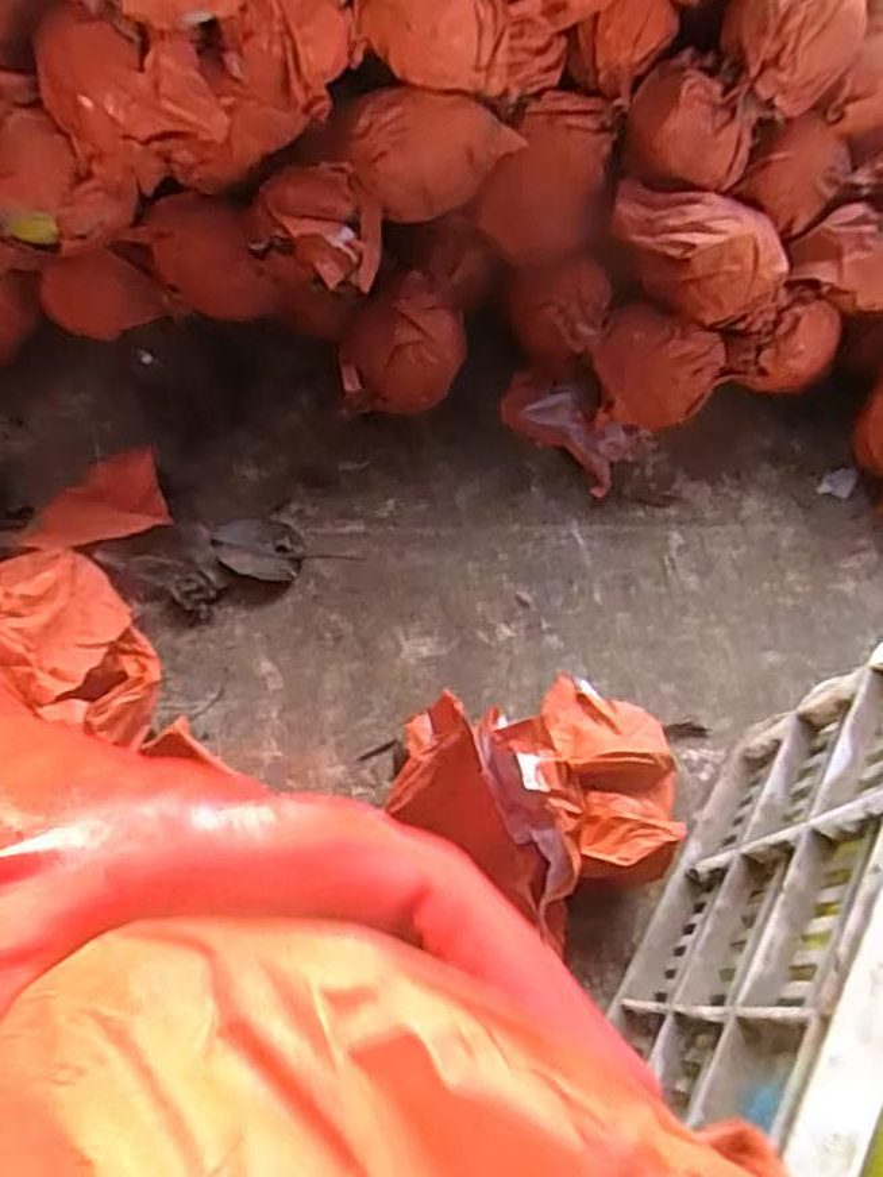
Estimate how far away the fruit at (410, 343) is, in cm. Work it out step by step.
Endpoints: (405, 272), (404, 415)
Real span ≈ 10.6 cm
Span in pixels = √((405 - 404)² + (415 - 272)²) = 143 px
Focal length ≈ 840 px
Distance = focal length × real span / span in pixels = 840 × 10.6 / 143 = 62.3 cm
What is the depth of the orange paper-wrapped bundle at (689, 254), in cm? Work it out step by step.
Endpoints: (619, 251), (785, 251)
Real span ≈ 11.7 cm
Span in pixels = 785 - 619 = 166 px
Distance = focal length × real span / span in pixels = 840 × 11.7 / 166 = 59.2 cm
